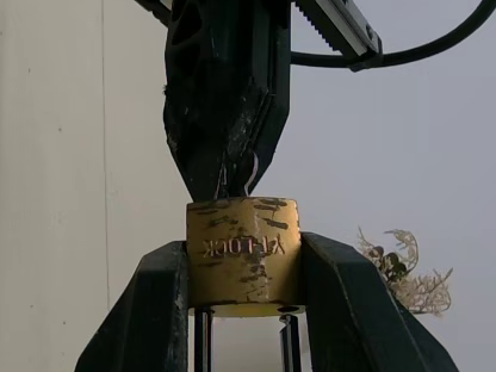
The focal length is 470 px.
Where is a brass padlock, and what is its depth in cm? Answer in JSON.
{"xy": [243, 240], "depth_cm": 9.4}
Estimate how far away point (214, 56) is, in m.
0.110
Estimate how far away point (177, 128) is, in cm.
11.7
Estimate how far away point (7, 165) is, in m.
0.273
